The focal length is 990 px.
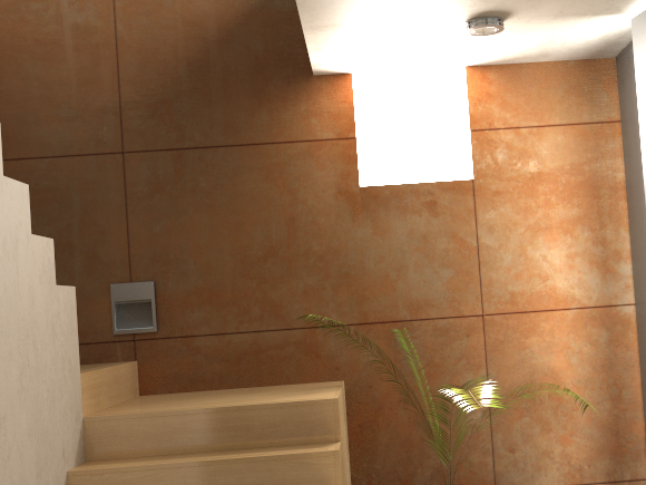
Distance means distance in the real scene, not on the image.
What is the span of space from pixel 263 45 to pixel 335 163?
2.38ft

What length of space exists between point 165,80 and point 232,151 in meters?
0.50

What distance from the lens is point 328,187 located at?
17.0 feet

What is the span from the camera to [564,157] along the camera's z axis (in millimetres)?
5135

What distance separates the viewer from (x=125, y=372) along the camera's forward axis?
16.1 ft

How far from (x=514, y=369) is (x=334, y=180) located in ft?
4.47

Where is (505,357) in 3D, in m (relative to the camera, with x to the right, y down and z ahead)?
(0.95, 0.60, 5.08)

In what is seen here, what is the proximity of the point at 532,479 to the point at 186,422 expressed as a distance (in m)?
1.94

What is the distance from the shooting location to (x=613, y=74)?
16.9 feet

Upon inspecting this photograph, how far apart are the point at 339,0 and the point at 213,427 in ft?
5.96

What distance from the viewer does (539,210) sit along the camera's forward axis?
5.12 m

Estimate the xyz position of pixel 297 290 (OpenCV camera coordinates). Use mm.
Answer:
(-127, 249, 5152)

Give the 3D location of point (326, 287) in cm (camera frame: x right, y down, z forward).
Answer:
(2, 23, 515)

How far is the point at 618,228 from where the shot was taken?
509 centimetres

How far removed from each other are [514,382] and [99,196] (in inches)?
92.6

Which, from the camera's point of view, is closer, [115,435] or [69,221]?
[115,435]

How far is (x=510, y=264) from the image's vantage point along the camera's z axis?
5.11 m

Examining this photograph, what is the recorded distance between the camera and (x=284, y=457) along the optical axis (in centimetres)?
386

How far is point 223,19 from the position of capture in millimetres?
5267

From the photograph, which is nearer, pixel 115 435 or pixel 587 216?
pixel 115 435
